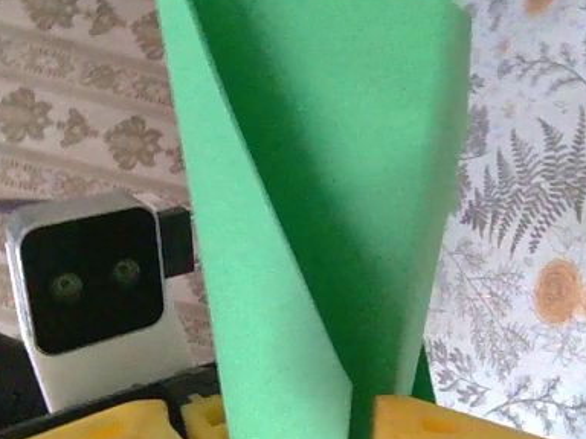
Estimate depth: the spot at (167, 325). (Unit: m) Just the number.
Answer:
0.198
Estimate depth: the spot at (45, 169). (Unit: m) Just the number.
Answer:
0.703
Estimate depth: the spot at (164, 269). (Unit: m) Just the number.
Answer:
0.192
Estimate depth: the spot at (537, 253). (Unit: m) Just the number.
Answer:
0.403
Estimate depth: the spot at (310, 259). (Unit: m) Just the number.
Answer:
0.094
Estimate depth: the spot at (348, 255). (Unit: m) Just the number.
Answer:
0.092
